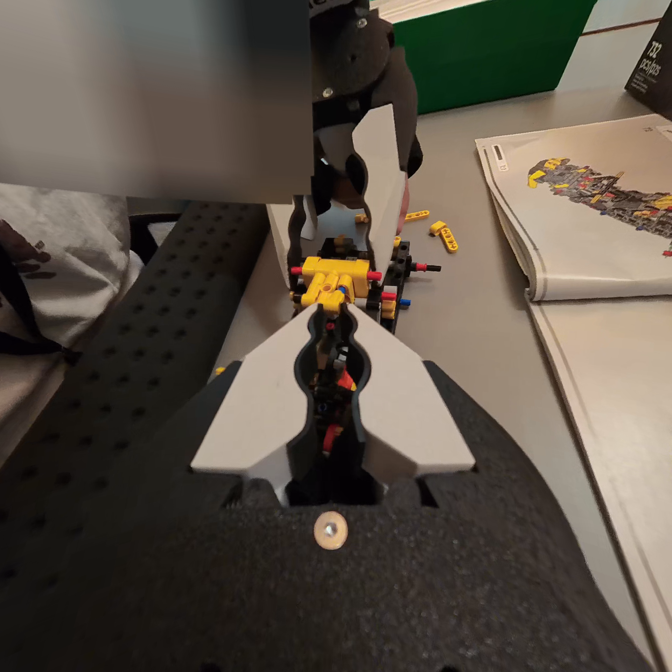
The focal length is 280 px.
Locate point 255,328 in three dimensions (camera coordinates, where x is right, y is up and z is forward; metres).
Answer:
(-0.068, 0.007, 0.240)

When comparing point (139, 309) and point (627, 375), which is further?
point (139, 309)

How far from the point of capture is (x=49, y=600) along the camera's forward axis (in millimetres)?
135

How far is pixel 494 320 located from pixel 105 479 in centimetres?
26.9

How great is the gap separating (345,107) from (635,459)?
25.1 centimetres

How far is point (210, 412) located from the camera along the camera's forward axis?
7.7cm

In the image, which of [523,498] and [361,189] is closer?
[523,498]

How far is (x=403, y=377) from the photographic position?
89 millimetres

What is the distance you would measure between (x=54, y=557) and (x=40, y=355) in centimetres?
15.9

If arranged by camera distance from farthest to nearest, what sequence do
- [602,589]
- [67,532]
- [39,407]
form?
[39,407] → [67,532] → [602,589]

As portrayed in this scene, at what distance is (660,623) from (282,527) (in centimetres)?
16.9

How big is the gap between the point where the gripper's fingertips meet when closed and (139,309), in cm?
18.8

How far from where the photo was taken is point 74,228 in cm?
22.0

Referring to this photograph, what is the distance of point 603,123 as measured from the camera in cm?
31.7

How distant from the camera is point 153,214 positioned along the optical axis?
426 millimetres

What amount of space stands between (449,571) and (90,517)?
0.646ft

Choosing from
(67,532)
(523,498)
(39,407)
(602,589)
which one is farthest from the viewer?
(39,407)

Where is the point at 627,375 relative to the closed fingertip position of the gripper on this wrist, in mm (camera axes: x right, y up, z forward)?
(170, -38, 11)

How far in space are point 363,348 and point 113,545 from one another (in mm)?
79

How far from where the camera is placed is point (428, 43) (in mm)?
352

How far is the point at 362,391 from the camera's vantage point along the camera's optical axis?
8.3 cm

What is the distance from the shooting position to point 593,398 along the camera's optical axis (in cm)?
16.0

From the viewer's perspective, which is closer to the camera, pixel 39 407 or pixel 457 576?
pixel 457 576

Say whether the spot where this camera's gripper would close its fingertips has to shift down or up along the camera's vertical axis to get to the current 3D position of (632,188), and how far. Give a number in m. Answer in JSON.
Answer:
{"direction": "up", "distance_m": 0.112}

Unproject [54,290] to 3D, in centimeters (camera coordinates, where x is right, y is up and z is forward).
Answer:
(-22.2, 3.6, 22.2)

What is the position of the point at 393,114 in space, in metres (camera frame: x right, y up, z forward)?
(0.033, 0.126, 0.161)

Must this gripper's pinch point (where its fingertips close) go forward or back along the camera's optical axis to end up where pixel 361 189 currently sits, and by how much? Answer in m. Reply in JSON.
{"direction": "forward", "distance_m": 0.049}
